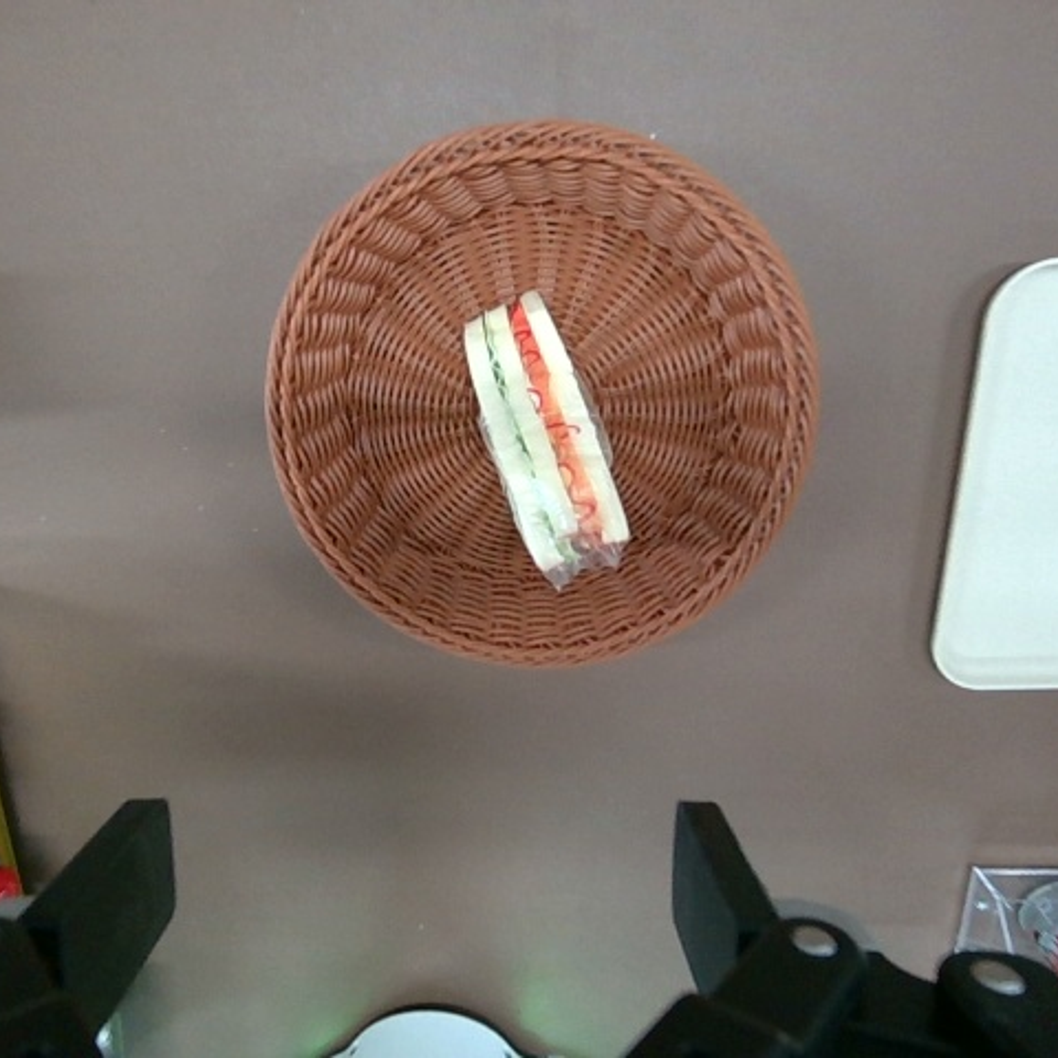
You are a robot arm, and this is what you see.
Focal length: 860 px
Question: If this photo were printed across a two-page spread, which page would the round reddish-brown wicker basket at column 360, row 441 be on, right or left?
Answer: left

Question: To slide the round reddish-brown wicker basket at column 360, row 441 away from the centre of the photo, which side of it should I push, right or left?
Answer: right

